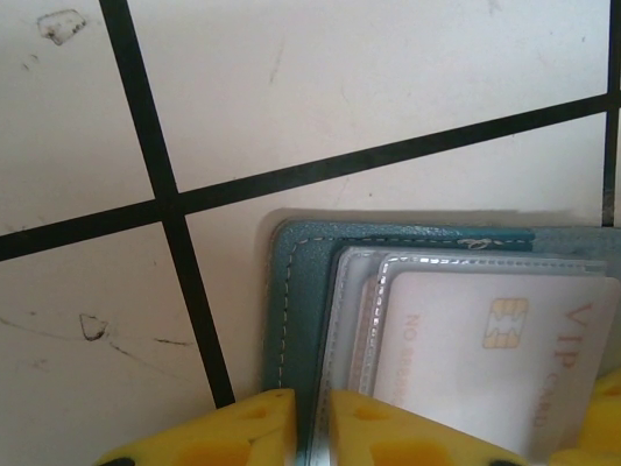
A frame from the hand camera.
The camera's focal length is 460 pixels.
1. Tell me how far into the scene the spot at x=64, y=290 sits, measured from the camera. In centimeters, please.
7.6 cm
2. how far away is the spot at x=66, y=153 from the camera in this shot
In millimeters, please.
72 mm
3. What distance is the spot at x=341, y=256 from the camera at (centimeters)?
8.7 cm
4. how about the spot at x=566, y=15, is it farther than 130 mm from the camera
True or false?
false
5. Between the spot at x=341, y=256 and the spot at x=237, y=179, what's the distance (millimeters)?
24 mm
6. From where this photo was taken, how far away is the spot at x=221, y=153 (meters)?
0.080 m
